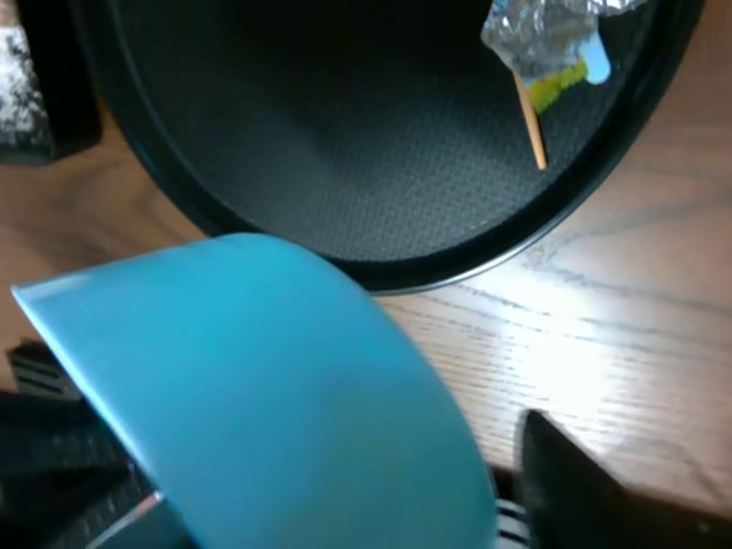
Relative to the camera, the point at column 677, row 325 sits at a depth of 24.7 cm.
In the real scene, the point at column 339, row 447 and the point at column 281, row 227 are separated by 27.2 cm, point to point.
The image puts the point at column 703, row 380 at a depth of 25.1 cm.
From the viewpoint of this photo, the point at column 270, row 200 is 33.5 cm away.
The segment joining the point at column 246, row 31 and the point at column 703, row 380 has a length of 32.7 cm.
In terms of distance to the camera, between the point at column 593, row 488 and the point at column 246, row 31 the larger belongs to the point at column 246, row 31.
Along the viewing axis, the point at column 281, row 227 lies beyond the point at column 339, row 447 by 26.1 cm.
